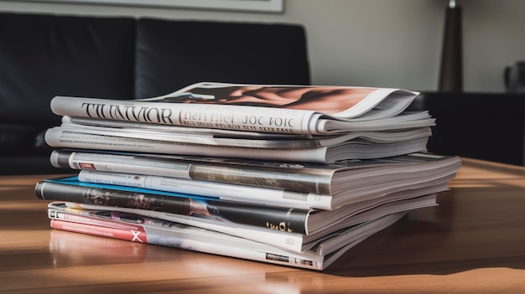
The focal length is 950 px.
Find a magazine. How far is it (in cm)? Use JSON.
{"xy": [213, 206], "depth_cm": 79.6}
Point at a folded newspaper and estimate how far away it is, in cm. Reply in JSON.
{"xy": [259, 109], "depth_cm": 77.6}
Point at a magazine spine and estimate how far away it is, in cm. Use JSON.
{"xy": [199, 169], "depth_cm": 80.9}
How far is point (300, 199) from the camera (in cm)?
75.6
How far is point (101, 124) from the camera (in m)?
0.868
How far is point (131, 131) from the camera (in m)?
0.851
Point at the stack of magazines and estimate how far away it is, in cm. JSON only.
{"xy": [243, 169], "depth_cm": 78.6}
